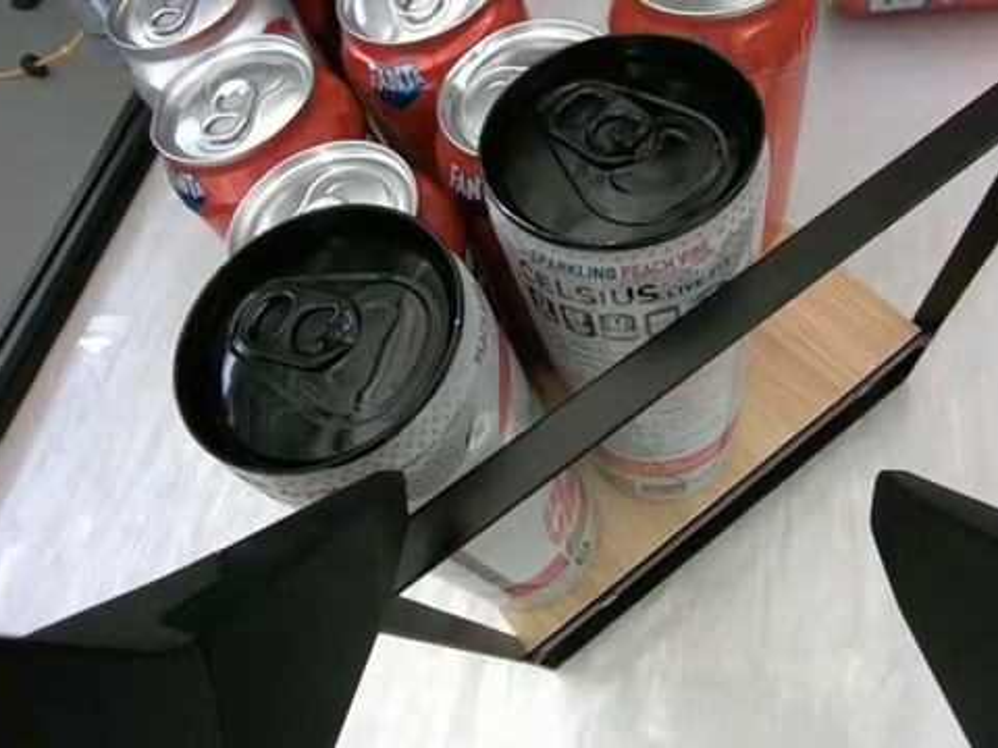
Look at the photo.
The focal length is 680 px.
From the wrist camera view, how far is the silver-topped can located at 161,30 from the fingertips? 23.9 centimeters.
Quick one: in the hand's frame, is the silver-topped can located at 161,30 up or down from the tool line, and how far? Up: 9.1 centimeters.
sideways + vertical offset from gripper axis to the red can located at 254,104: Left: 10.7 centimeters; up: 6.5 centimeters.
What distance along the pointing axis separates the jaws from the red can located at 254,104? 12.4 centimeters.
